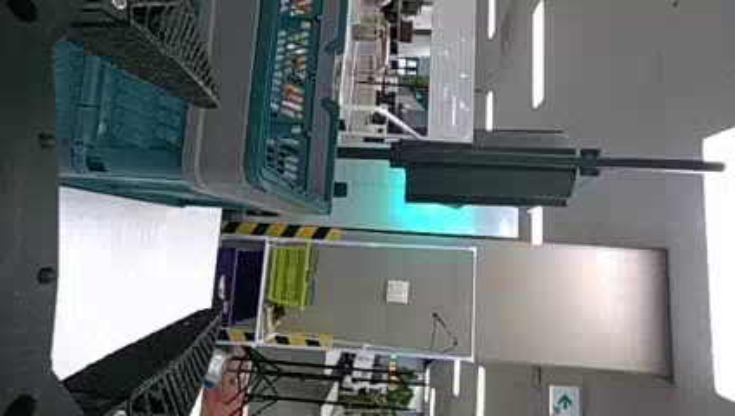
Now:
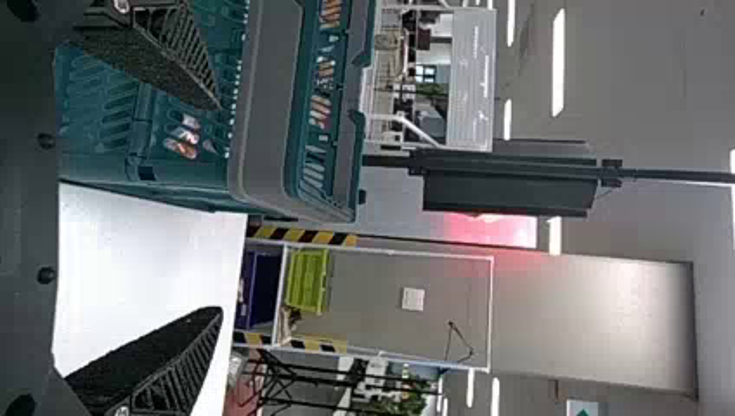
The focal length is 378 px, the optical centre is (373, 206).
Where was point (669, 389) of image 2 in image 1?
[646, 371]
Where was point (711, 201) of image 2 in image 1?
[685, 189]
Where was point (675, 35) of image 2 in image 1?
[649, 26]
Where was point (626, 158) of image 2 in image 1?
[602, 147]
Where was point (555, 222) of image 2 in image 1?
[536, 212]
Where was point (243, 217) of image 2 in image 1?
[217, 212]
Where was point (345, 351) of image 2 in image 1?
[331, 345]
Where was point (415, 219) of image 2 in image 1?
[396, 211]
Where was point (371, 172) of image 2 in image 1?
[353, 165]
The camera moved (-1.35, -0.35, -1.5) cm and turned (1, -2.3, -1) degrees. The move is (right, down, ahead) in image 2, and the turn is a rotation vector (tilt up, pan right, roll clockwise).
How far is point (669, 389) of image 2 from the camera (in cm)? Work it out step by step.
Same point in image 1: (646, 371)
Lens distortion: small
Without the rotation = (646, 371) rotated by (-1, 2.3, 1) degrees = (669, 389)
Disparity in x = 669 - 669 = 0 px, too small to triangulate
Depth ≈ 201.8 cm
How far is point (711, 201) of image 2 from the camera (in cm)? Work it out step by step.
Same point in image 1: (685, 189)
Lens distortion: small
Without the rotation = (685, 189) rotated by (-1, 2.3, 1) degrees = (711, 201)
Disparity in x = 711 - 711 = 0 px, too small to triangulate
Depth ≈ 202.0 cm
